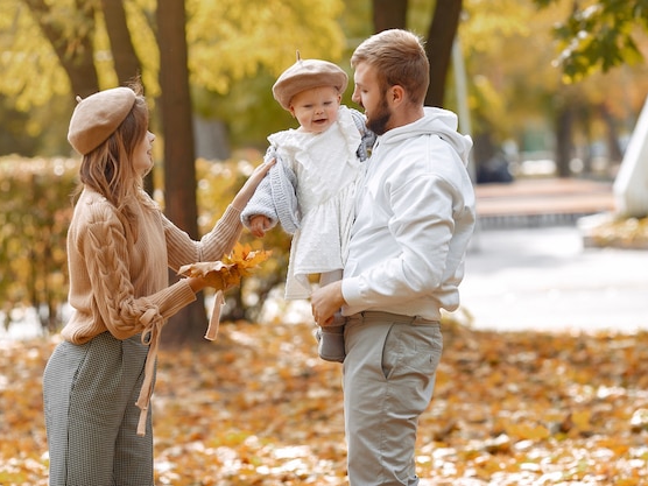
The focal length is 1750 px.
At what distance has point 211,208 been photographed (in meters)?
17.6

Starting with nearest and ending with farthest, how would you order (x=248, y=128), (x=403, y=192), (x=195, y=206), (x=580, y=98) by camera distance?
(x=403, y=192) < (x=195, y=206) < (x=248, y=128) < (x=580, y=98)

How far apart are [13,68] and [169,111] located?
11.0 feet

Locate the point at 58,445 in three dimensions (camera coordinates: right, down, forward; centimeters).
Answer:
(-84, 64, 553)

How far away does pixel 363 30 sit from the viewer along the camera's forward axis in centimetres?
3702

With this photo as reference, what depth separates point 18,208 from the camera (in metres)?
17.7

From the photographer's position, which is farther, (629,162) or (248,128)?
(248,128)

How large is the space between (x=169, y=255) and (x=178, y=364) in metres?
7.59

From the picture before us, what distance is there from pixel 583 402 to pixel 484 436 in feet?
5.35

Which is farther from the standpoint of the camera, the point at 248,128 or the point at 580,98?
the point at 580,98

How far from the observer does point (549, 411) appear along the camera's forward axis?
10994 mm

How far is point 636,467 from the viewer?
8.37 metres

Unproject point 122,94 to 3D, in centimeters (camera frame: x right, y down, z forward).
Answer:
(-63, -47, 552)

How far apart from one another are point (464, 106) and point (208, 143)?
51.6 ft

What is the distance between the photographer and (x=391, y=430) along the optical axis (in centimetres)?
541

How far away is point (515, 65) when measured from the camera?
206ft

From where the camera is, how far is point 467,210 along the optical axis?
536 cm

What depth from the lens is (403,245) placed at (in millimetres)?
5138

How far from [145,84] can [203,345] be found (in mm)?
3665

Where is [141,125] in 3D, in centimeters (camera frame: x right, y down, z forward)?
(-58, -37, 555)

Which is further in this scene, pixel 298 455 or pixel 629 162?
pixel 629 162

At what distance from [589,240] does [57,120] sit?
18.4 m

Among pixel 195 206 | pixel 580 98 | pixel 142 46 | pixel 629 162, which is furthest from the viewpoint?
pixel 580 98
